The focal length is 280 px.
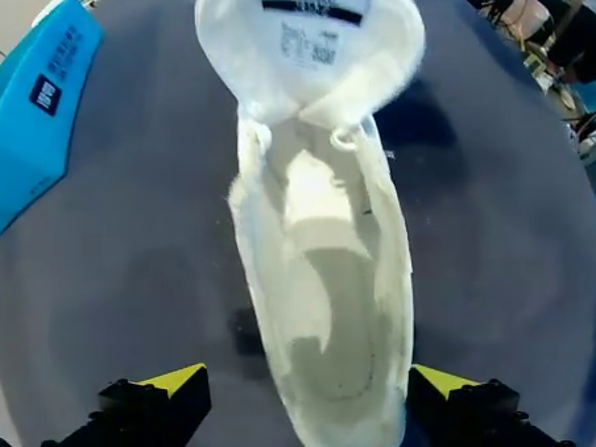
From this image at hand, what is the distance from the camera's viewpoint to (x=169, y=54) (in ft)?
0.970

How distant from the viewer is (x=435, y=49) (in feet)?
0.849

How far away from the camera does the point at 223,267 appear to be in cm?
21.7

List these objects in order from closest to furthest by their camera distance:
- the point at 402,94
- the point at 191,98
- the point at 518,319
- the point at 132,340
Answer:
the point at 518,319, the point at 132,340, the point at 402,94, the point at 191,98

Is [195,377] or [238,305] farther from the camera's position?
[238,305]

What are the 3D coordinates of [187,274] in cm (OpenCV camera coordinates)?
(-9.2, 4.1, 21.8)

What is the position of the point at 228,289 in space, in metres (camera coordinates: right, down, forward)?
(-0.055, 0.051, 0.212)

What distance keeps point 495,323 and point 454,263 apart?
0.067 meters

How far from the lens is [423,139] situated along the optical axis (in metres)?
0.228

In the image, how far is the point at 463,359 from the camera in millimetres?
178

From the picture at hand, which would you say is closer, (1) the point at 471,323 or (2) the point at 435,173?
(1) the point at 471,323

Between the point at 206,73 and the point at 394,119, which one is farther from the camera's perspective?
the point at 206,73

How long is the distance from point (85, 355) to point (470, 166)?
0.431m

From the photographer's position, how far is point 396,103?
0.240 metres

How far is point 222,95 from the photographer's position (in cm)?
26.1

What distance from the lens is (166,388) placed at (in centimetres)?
7.0

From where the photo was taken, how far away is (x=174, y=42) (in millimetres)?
303

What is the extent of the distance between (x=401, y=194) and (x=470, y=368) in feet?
0.518

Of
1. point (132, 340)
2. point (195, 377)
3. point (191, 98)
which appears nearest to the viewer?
point (195, 377)

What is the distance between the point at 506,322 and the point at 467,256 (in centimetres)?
7.2

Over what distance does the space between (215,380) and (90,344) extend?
0.153 metres

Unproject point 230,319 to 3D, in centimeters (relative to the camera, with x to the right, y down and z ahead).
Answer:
(-5.4, 7.4, 20.6)

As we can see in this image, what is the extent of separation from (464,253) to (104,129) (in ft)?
1.351
